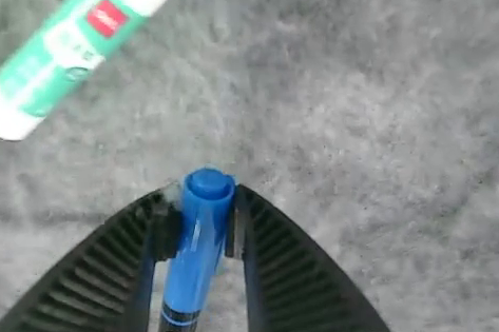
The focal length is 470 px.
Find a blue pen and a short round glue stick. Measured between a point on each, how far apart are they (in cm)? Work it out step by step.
Blue pen: pixel (191, 267), depth ~ 12.9 cm
Short round glue stick: pixel (80, 27), depth ~ 14.0 cm
Offset across the image ~ 7.5 cm
Depth offset = 14.0 - 12.9 = 1.1 cm
Straight-line distance = sqrt(offset across the image**2 + depth offset**2) = sqrt(7.5**2 + 1.1**2) = 7.6 cm
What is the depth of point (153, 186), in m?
0.179
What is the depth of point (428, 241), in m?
0.183
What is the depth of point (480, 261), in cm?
18.5
